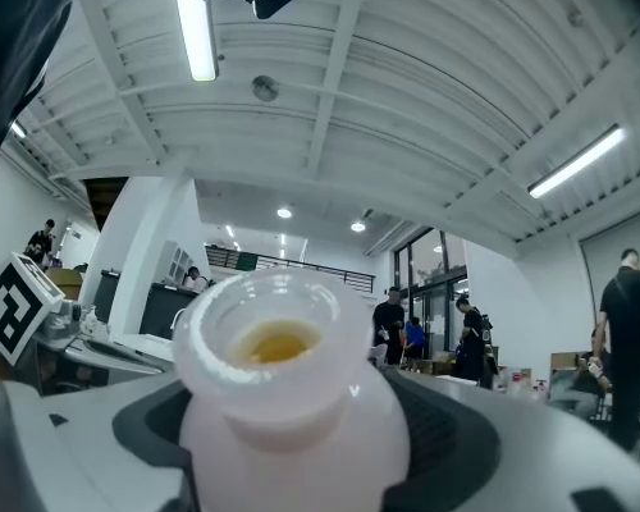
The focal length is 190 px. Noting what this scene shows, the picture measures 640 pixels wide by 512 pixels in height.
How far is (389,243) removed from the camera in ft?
24.062

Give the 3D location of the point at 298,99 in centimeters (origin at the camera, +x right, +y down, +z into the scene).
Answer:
(-15.0, -134.7, 143.0)

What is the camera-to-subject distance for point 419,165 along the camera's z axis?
191.4cm

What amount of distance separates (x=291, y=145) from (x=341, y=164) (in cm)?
56.9

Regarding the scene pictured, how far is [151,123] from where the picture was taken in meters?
1.471

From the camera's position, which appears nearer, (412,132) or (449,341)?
(412,132)

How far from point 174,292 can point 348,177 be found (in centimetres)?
227.0

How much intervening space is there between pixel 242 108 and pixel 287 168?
0.770 meters

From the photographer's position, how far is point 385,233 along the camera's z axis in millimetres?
7037

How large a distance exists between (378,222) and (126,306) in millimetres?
7173

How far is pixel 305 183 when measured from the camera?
6.804 feet

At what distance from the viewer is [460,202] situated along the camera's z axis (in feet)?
7.068

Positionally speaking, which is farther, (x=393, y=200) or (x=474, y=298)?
(x=474, y=298)

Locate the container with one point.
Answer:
[292,434]

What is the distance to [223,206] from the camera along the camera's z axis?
7071 millimetres

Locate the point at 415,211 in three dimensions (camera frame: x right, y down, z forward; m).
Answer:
(1.156, -0.548, 2.249)

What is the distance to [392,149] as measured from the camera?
1.792 m

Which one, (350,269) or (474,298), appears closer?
(474,298)
